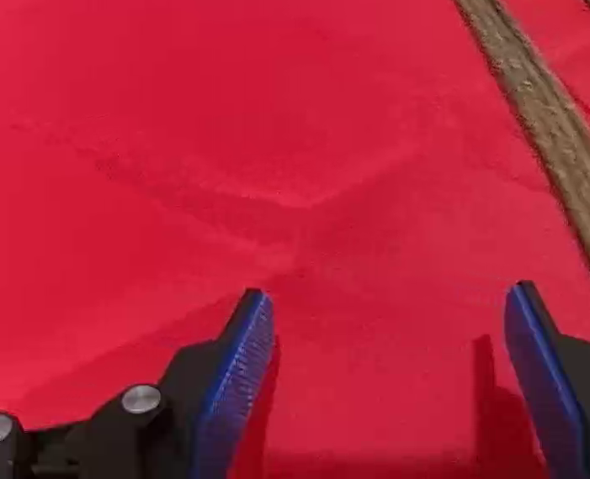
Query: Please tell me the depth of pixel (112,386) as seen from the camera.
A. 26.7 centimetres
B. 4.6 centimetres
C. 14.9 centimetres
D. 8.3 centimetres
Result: C
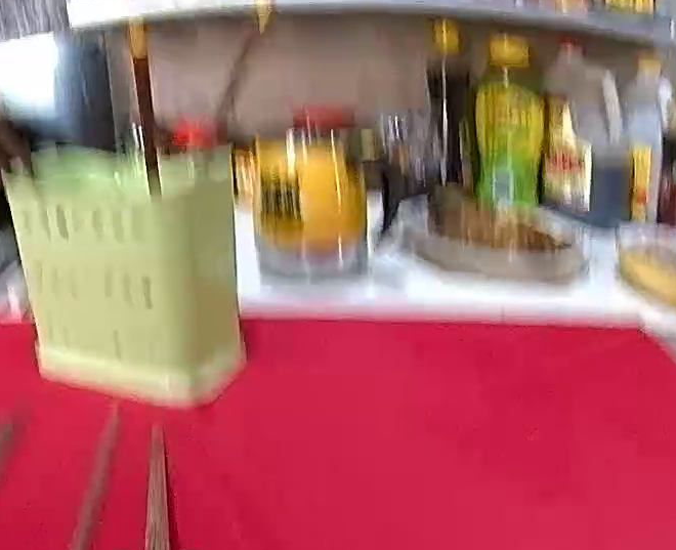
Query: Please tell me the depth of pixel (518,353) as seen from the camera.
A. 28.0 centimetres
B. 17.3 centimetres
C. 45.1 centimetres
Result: C
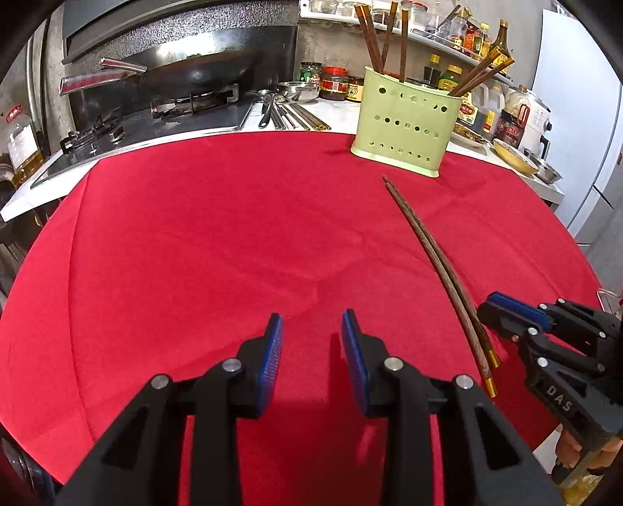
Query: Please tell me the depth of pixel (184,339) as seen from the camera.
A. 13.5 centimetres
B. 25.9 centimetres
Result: A
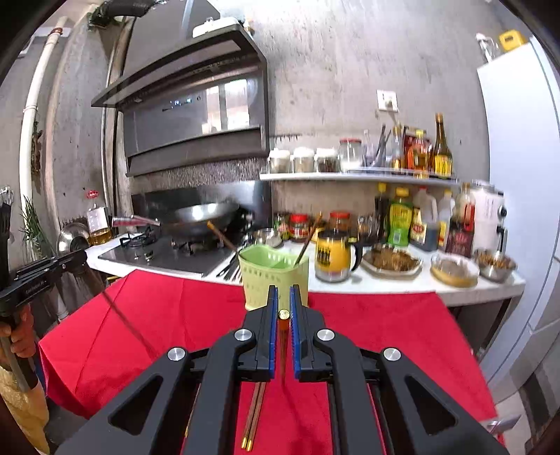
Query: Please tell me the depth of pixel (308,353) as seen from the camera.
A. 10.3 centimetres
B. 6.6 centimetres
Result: B
